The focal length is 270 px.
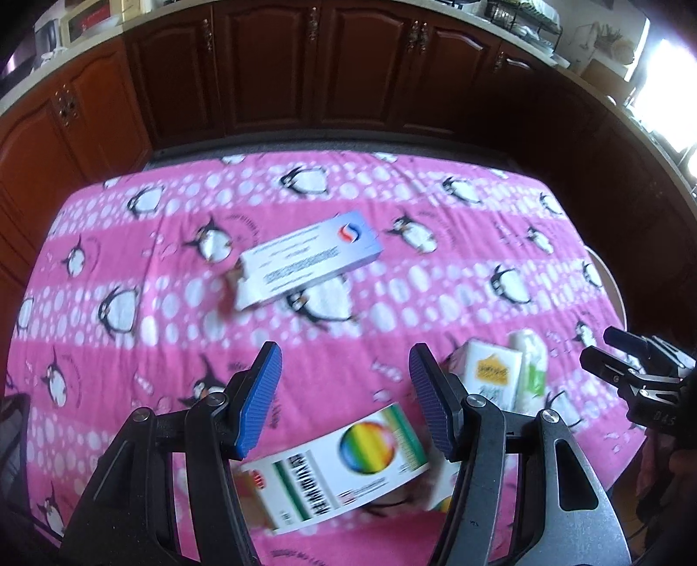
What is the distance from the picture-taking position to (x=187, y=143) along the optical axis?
3.204 feet

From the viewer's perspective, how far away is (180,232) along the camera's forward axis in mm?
222

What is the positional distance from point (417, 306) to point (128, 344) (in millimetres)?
247

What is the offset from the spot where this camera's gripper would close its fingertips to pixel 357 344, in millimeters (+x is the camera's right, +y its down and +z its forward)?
(10, 9, 65)

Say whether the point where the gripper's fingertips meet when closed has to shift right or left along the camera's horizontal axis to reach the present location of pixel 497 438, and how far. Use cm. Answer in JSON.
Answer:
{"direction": "right", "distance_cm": 4.2}

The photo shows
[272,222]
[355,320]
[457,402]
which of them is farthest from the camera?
[272,222]

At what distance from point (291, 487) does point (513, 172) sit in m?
1.764

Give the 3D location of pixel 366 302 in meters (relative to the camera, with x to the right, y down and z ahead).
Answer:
(0.016, 0.014, 0.213)

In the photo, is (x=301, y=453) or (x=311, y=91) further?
(x=311, y=91)

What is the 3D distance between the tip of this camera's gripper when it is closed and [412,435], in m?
0.071

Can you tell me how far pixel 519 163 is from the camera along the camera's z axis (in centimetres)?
124.2

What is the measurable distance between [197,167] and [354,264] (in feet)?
0.758

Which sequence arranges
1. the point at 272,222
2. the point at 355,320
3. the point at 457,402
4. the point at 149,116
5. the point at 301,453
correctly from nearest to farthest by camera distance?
the point at 457,402, the point at 301,453, the point at 355,320, the point at 272,222, the point at 149,116

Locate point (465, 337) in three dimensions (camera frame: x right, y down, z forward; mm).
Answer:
(102, 44, 208)

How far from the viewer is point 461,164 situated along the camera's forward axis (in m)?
0.334

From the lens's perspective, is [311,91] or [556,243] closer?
[556,243]

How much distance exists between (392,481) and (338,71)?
3.991 ft

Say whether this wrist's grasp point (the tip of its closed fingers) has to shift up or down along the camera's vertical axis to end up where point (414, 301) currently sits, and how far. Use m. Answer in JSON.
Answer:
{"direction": "up", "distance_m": 0.021}

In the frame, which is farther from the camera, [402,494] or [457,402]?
[402,494]

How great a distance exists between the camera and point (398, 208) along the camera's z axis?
0.267 metres

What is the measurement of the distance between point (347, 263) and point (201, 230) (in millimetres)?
143

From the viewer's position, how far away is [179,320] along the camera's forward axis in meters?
0.184

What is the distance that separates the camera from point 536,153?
107.9 cm

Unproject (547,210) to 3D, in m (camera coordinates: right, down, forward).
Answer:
(0.315, -0.117, 0.320)

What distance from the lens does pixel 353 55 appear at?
30.65 inches

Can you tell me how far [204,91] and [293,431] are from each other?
4.012ft

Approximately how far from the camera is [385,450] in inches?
5.32
